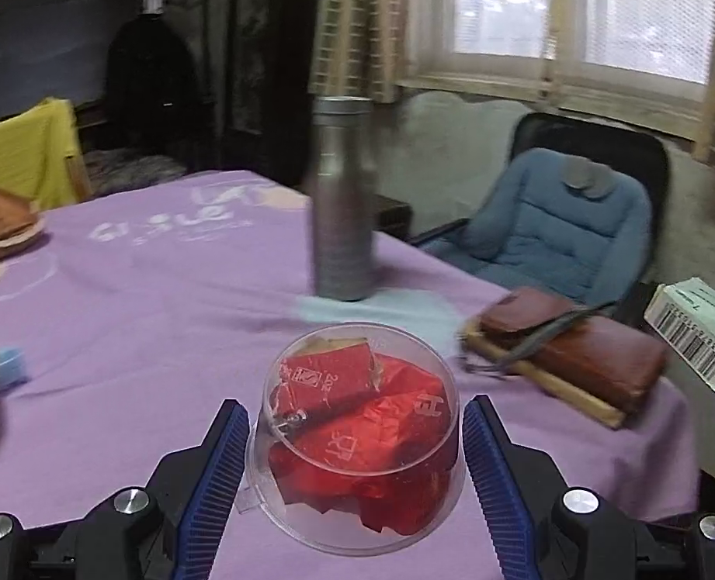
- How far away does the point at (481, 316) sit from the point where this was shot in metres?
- 0.400 m
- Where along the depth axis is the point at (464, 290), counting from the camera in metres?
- 0.506 m
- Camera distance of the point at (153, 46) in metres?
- 2.187 m
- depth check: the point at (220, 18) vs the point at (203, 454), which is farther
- the point at (220, 18)
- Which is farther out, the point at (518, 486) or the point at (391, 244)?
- the point at (391, 244)
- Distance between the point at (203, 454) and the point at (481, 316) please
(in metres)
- 0.340 m
